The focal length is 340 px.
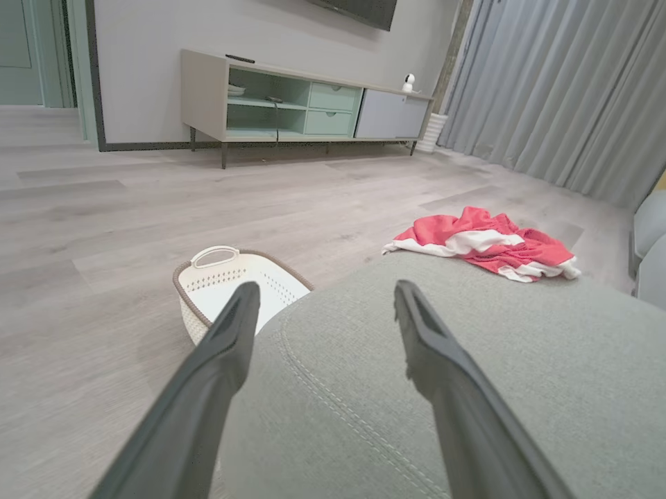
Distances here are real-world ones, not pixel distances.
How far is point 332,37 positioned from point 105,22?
4.596 feet

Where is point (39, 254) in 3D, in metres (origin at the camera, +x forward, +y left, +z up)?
(0.869, 0.793, -0.011)

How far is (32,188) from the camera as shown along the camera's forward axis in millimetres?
1186

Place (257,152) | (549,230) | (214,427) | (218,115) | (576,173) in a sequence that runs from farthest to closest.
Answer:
1. (576,173)
2. (257,152)
3. (549,230)
4. (218,115)
5. (214,427)

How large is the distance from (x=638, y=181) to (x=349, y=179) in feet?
9.120

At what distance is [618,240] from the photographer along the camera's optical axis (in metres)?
2.101

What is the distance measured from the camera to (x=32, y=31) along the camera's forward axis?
1990mm

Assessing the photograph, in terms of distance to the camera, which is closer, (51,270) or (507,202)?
(51,270)

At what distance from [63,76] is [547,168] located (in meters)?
4.173

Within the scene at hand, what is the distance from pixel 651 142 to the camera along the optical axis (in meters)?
2.879

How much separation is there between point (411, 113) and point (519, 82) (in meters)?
1.527

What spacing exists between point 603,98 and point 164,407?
13.392 feet

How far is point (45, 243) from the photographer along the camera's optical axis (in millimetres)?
912

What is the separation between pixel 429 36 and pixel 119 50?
2.538 m

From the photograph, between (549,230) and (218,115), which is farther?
(549,230)

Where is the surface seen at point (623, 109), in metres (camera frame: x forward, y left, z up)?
(2.958, -2.543, 1.234)

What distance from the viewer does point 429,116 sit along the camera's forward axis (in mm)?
3025

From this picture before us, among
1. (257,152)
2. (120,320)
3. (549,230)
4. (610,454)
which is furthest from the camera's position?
(257,152)

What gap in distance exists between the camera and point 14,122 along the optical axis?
1.840 metres

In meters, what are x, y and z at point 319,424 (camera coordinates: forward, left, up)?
(0.266, 0.011, -0.142)

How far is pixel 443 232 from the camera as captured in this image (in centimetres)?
50.1

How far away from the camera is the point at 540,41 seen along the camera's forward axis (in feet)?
10.560

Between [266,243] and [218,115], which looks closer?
[266,243]
